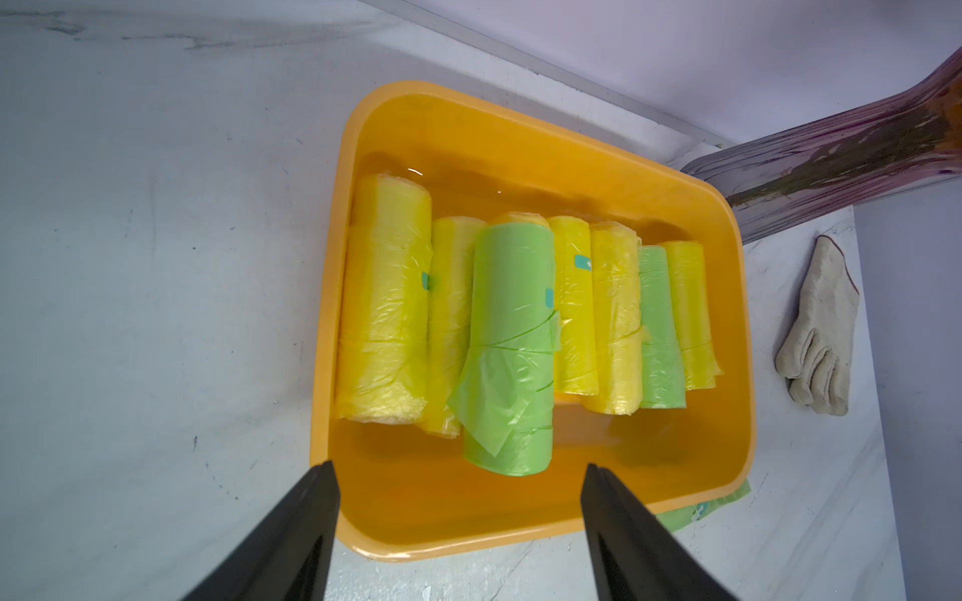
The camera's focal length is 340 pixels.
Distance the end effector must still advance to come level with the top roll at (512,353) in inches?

3.3 inches

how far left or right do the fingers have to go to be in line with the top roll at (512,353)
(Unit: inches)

right 0.8 inches

